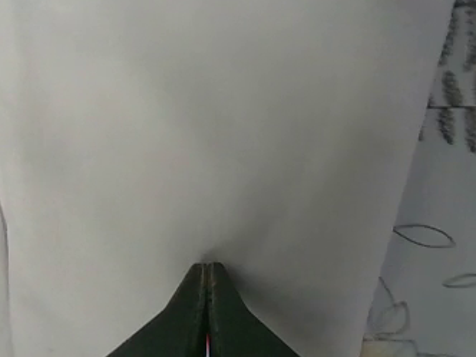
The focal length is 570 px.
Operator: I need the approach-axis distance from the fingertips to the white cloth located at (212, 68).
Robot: 2.2 cm
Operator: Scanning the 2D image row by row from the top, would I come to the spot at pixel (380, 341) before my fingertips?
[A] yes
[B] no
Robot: B
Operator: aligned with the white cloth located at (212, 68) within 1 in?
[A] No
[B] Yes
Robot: A
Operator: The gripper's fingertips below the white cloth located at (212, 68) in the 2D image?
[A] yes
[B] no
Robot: A
